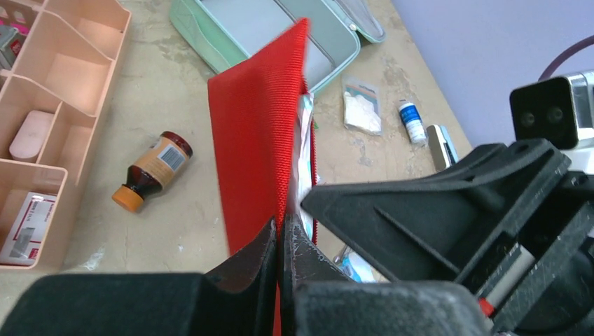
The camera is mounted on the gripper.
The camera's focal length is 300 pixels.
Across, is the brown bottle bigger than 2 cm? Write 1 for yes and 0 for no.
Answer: 1
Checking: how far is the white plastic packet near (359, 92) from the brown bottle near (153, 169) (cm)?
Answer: Approx. 41.6 cm
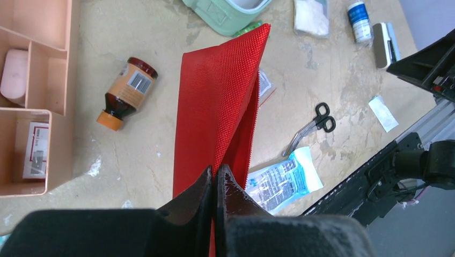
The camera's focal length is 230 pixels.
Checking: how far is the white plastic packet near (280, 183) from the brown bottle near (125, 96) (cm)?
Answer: Approx. 28.1 cm
